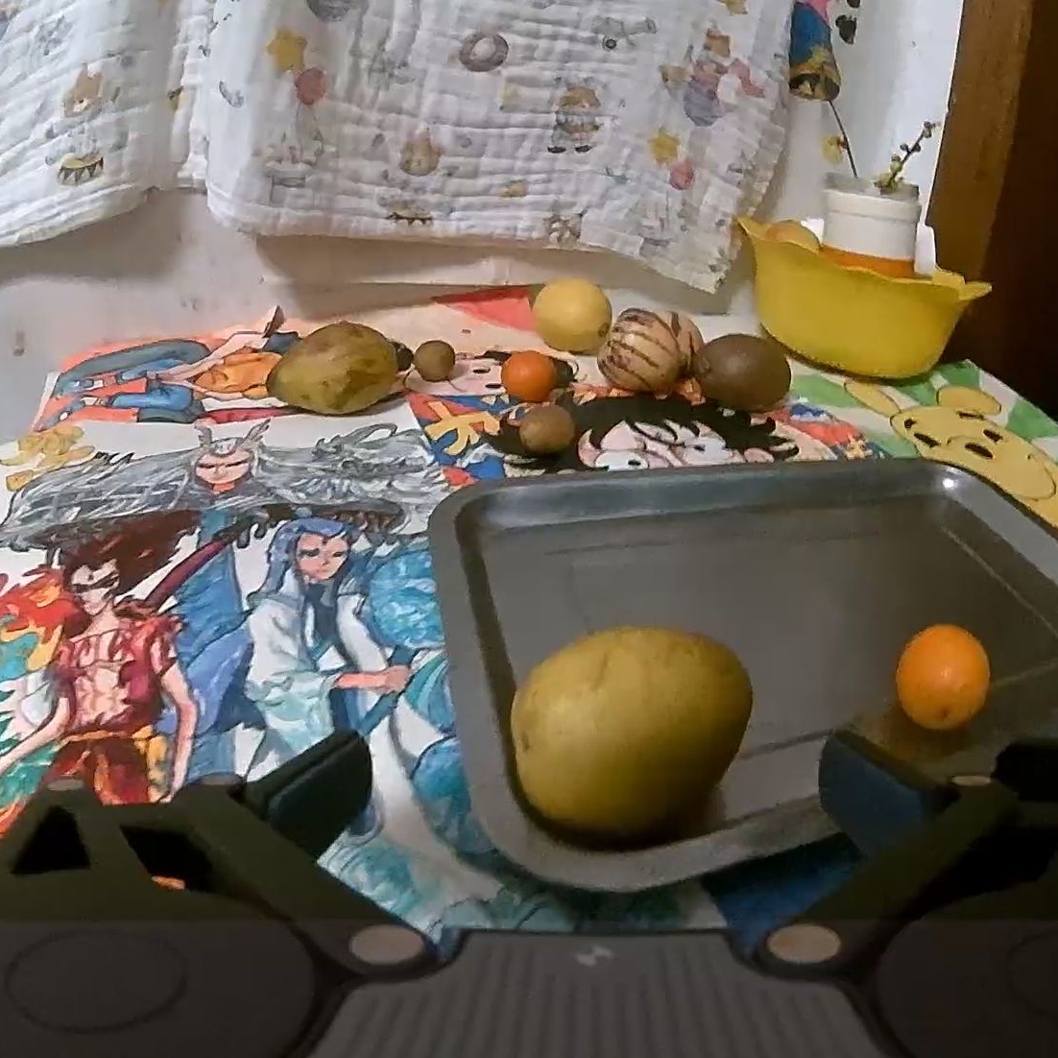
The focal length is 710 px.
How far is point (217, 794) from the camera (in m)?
0.091
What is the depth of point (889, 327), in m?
0.491
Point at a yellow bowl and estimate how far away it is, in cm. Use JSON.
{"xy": [861, 318], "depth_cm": 49.2}
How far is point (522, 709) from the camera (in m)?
0.170
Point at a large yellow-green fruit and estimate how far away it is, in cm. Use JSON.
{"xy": [632, 732], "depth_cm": 16.1}
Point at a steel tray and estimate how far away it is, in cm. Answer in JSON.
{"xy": [782, 561], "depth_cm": 30.7}
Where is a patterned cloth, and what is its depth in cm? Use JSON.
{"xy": [398, 63], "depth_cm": 38.0}
